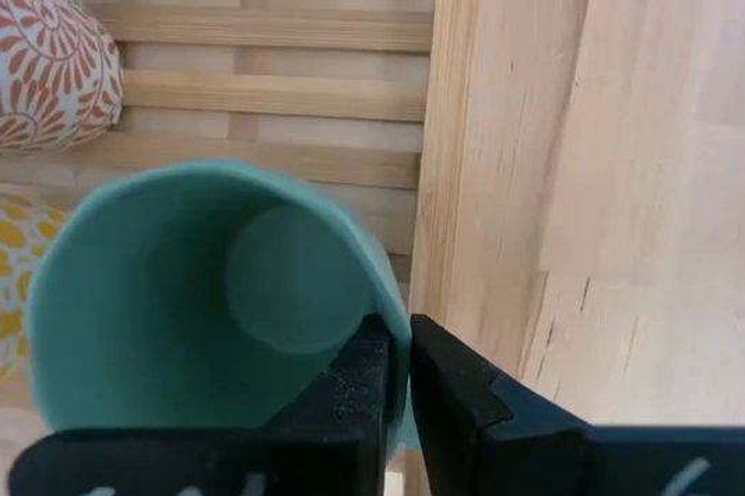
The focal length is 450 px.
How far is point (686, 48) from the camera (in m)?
0.17
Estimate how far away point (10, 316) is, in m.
0.15
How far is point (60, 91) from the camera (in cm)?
16.4
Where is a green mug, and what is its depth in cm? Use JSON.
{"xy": [183, 235], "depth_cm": 14.0}
